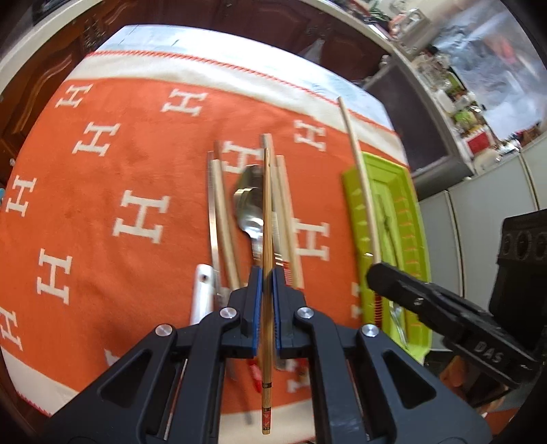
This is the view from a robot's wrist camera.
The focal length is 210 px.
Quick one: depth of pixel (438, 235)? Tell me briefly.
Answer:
It's 21.3 inches away.
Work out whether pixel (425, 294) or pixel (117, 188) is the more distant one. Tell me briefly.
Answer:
Pixel (117, 188) is the farther one.
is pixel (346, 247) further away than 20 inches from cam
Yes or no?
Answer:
No.
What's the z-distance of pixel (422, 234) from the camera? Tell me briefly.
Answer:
Approximately 10.1 inches.
